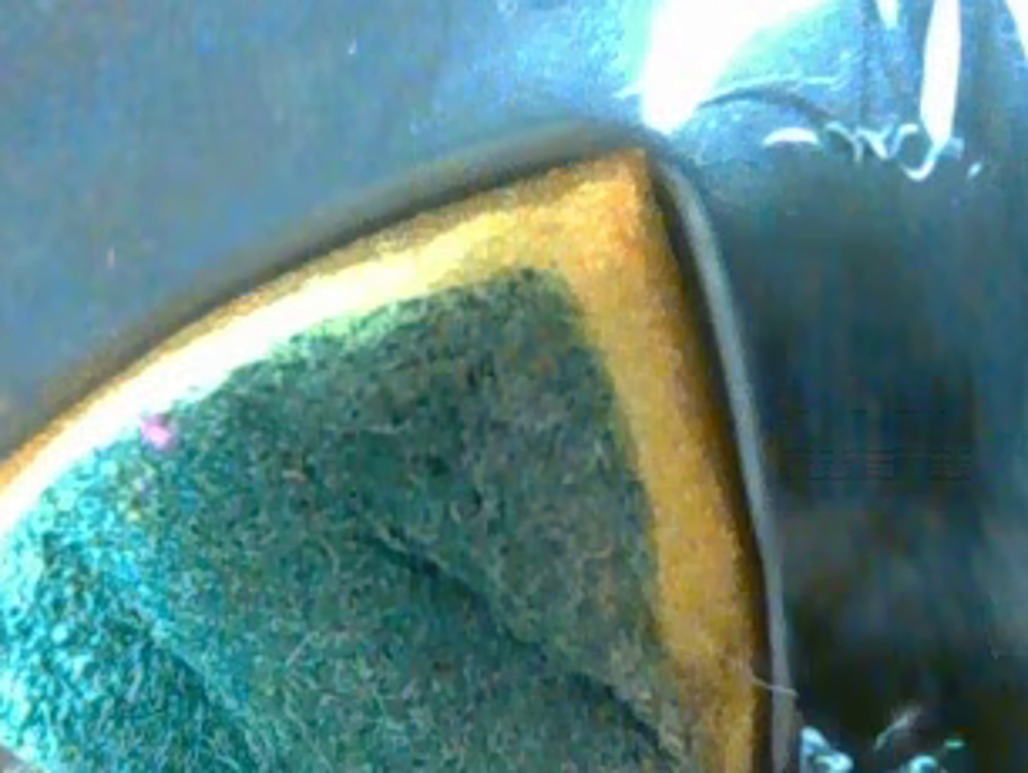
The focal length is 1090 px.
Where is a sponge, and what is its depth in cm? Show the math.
Position in the image: (344, 606)
Edges: (133, 369), (759, 679)
Span in pixels = √((759 − 133)² + (679 − 369)²) = 699 px
Real span ≈ 5.2 cm
Depth = focal length × real span ÷ span in pixels = 1090 × 5.2 ÷ 699 = 8.1 cm
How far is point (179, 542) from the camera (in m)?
0.08
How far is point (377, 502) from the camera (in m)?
0.07
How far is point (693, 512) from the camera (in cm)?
7.7
